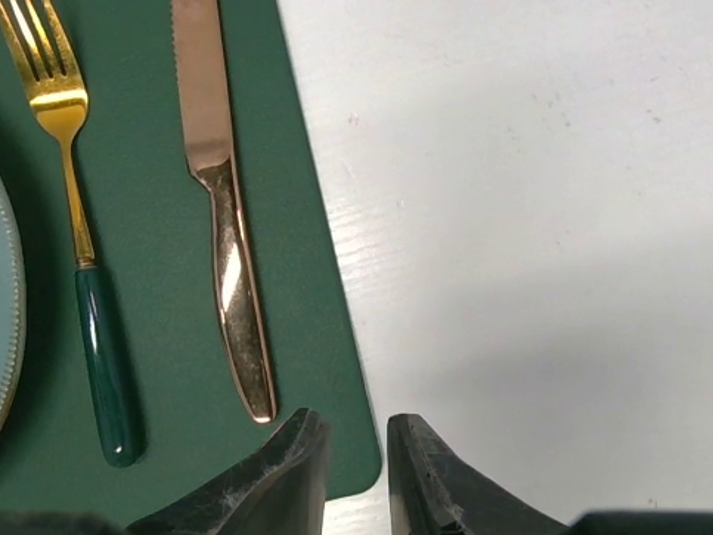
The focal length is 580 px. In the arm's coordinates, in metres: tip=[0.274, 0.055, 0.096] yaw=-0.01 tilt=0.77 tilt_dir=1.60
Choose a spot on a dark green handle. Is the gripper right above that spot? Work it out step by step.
Dark green handle: at (105, 348)
Where the gripper would land: (368, 375)
Offset right in the picture ≈ -0.104 m
Offset up in the picture ≈ 0.011 m
Picture right, in the arm's axes = (cos(yaw), sin(yaw)) = (cos(-0.01), sin(-0.01)) = (1.000, -0.010)
Picture up, in the arm's axes = (-sin(yaw), cos(yaw)) = (0.010, 1.000)
Move = offset right · picture right + offset up · picture up = -0.104 · (1.000, -0.010) + 0.011 · (0.010, 1.000) = (-0.104, 0.012) m
Goal = tip + move = (0.274, 0.055) + (-0.104, 0.012) = (0.170, 0.067) m
Distance to move = √((-0.104)² + 0.012²) = 0.105 m
Lined up (within 0.02 m)? 0.105 ≥ 0.02, so no
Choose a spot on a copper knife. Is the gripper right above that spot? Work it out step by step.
Copper knife: at (202, 102)
Where the gripper would land: (368, 375)
Offset right in the picture ≈ -0.064 m
Offset up in the picture ≈ 0.105 m
Picture right, in the arm's axes = (cos(yaw), sin(yaw)) = (cos(-0.01), sin(-0.01)) = (1.000, -0.010)
Picture up, in the arm's axes = (-sin(yaw), cos(yaw)) = (0.010, 1.000)
Move = offset right · picture right + offset up · picture up = -0.064 · (1.000, -0.010) + 0.105 · (0.010, 1.000) = (-0.063, 0.106) m
Goal = tip + move = (0.274, 0.055) + (-0.063, 0.106) = (0.211, 0.161) m
Distance to move = √((-0.063)² + 0.106²) = 0.123 m
Lined up (within 0.02 m)? 0.123 ≥ 0.02, so no
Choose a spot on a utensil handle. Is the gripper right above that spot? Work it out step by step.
Utensil handle: at (236, 291)
Where the gripper would land: (368, 375)
Offset right in the picture ≈ -0.051 m
Offset up in the picture ≈ 0.033 m
Picture right, in the arm's axes = (cos(yaw), sin(yaw)) = (cos(-0.01), sin(-0.01)) = (1.000, -0.010)
Picture up, in the arm's axes = (-sin(yaw), cos(yaw)) = (0.010, 1.000)
Move = offset right · picture right + offset up · picture up = -0.051 · (1.000, -0.010) + 0.033 · (0.010, 1.000) = (-0.051, 0.034) m
Goal = tip + move = (0.274, 0.055) + (-0.051, 0.034) = (0.223, 0.089) m
Distance to move = √((-0.051)² + 0.034²) = 0.061 m
Lined up (within 0.02 m)? 0.061 ≥ 0.02, so no
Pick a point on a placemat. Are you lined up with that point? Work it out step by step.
Placemat: at (148, 210)
Where the gripper would land: (368, 375)
Offset right in the picture ≈ -0.088 m
Offset up in the picture ≈ 0.065 m
Picture right, in the arm's axes = (cos(yaw), sin(yaw)) = (cos(-0.01), sin(-0.01)) = (1.000, -0.010)
Picture up, in the arm's axes = (-sin(yaw), cos(yaw)) = (0.010, 1.000)
Move = offset right · picture right + offset up · picture up = -0.088 · (1.000, -0.010) + 0.065 · (0.010, 1.000) = (-0.087, 0.066) m
Goal = tip + move = (0.274, 0.055) + (-0.087, 0.066) = (0.187, 0.121) m
Distance to move = √((-0.087)² + 0.066²) = 0.109 m
Lined up (within 0.02 m)? 0.109 ≥ 0.02, so no
